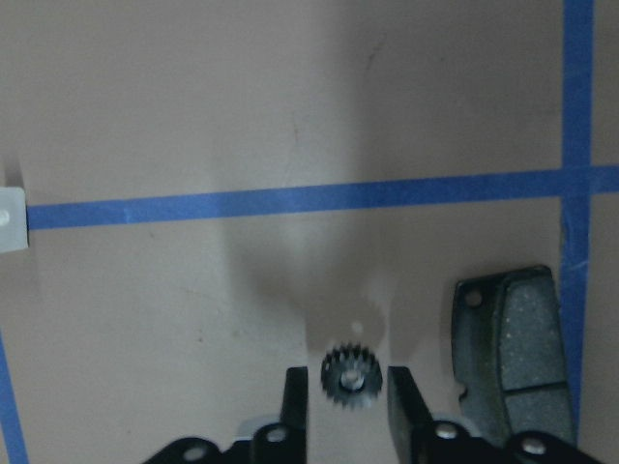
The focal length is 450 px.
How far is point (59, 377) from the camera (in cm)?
19.9
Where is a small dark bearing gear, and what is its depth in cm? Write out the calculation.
Position in the image: (351, 377)
Endpoints: (351, 344), (351, 407)
Apparent span = 407 - 344 = 63 px
Actual span ≈ 2.5 cm
Distance from the camera = focal length · actual span / apparent span = 450 · 2.5 / 63 = 17.9 cm
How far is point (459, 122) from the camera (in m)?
0.16
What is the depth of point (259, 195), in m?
0.17
